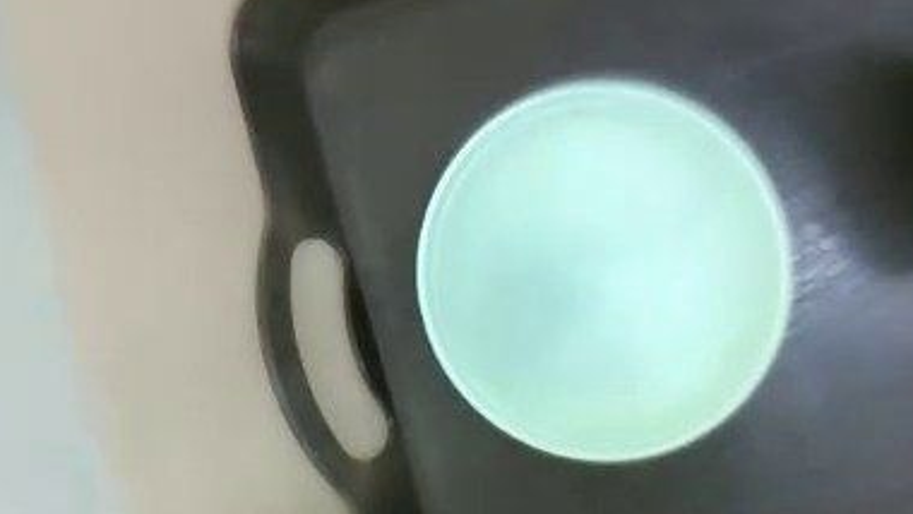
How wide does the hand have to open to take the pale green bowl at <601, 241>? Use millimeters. 116 mm
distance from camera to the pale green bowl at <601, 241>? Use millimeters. 302 mm
